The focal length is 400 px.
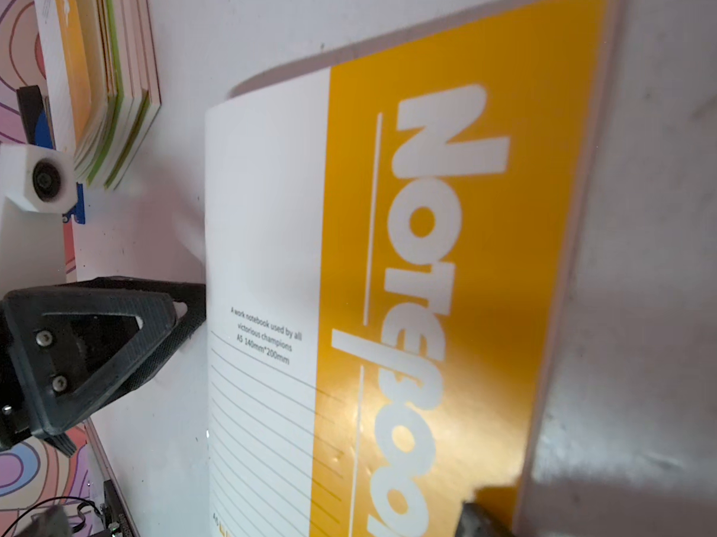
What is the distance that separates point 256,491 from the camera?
0.179 metres

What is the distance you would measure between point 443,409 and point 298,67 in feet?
0.367

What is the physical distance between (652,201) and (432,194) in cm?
4.2

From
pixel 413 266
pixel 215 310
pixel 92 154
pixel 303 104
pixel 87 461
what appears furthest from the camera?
pixel 87 461

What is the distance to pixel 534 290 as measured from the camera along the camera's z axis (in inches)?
3.72

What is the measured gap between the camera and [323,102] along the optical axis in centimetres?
13.3

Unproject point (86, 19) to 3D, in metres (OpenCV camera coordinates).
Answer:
(-0.170, -0.147, 0.230)

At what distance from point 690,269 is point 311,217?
0.094 metres

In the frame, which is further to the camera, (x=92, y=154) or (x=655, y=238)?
(x=92, y=154)

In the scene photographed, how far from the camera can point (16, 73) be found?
51.1cm

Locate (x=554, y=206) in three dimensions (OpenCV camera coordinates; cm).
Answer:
(3.7, -1.1, 9.1)

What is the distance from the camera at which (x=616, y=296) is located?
0.279 ft

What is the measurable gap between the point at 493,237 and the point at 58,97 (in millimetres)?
354

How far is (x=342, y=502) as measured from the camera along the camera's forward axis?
13.8cm

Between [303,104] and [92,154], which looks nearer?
[303,104]

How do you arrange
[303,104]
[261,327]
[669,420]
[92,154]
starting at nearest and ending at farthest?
[669,420] < [303,104] < [261,327] < [92,154]

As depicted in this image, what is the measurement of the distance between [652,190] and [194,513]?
0.936 feet

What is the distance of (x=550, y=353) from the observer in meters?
0.093

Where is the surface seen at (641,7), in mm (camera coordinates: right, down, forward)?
(44, -39, 81)

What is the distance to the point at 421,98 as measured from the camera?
109 millimetres

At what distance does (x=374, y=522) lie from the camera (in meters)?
0.129

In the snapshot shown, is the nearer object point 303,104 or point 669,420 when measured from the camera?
point 669,420
